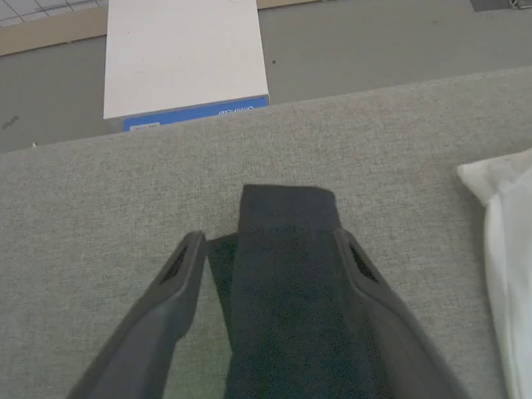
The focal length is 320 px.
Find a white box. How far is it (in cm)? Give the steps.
Pixel: (182, 54)
Edges: (105, 62), (264, 62)
Span in pixels = 264 - 105 = 159 px
True span ~ 23.0 cm
Depth = focal length * true span / span in pixels = 320 * 23.0 / 159 = 46.3 cm
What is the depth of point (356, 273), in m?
0.093
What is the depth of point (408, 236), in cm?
13.1
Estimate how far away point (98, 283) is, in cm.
14.0
